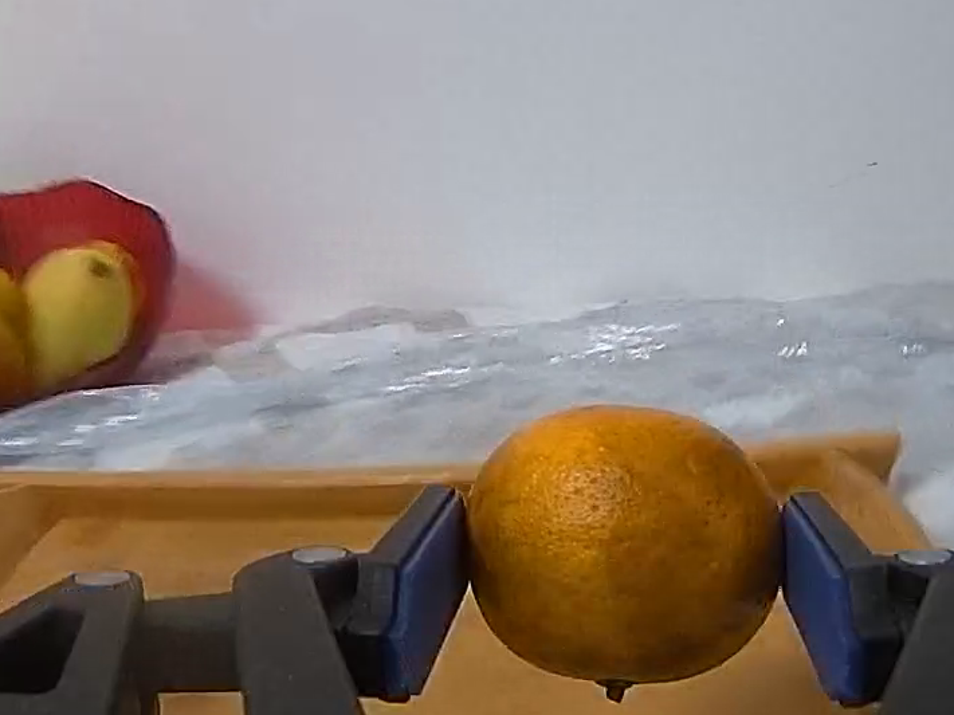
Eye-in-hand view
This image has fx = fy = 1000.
Which way along the image's horizontal axis does the wooden tray @ <177, 527> need to go to meet the large orange @ <624, 534>? Reply with left or right.
Right
if the fingers only open to 9 cm, is the large orange @ <624, 534> too wide for them? Write 1 for yes and 0 for no.
0
quick depth q: does the wooden tray @ <177, 527> need to go farther from the cam or closer to the cam to get to the large orange @ <624, 534>?
Closer
